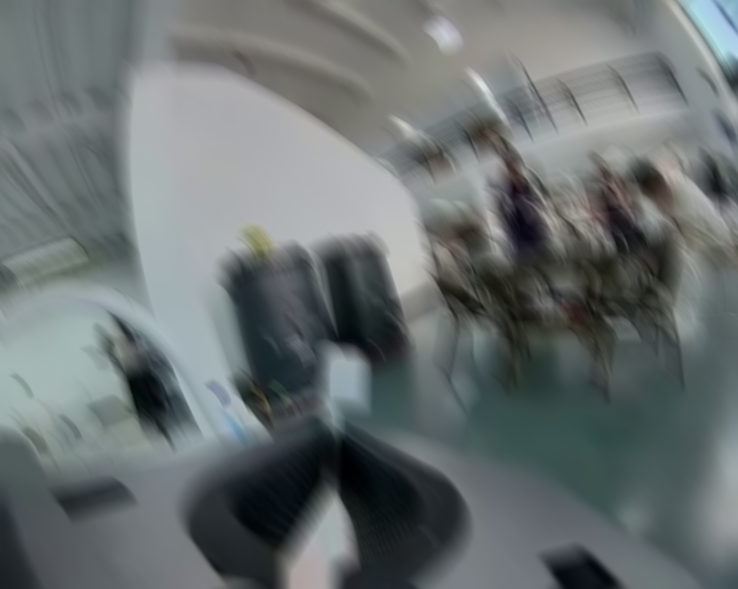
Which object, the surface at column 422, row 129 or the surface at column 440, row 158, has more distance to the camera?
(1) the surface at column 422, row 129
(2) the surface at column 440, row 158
(1)
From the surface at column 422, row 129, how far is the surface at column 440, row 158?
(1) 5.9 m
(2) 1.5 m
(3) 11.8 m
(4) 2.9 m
(4)
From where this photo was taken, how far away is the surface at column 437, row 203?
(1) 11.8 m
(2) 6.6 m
(2)
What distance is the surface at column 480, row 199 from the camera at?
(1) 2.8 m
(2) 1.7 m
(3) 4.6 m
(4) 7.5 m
(3)
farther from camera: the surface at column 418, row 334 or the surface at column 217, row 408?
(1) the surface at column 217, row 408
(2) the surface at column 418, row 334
(2)
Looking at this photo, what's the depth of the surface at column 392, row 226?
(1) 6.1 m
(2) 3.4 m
(2)
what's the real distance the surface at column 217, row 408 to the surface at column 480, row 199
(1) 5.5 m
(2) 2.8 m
(1)
